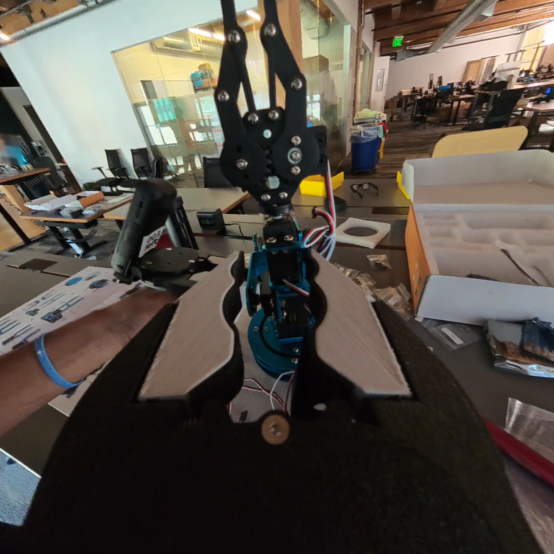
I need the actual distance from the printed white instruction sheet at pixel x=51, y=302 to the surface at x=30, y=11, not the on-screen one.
673.8 centimeters
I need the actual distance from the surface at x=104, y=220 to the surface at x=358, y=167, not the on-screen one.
488.3 centimeters
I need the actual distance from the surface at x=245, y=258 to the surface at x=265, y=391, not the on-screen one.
35.9 centimeters
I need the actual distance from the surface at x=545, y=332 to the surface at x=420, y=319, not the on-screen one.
14.3 centimeters
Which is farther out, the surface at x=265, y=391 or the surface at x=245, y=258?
the surface at x=245, y=258
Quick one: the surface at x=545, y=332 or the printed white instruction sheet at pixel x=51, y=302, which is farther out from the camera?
the printed white instruction sheet at pixel x=51, y=302
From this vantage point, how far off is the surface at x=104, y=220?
440.8 centimeters
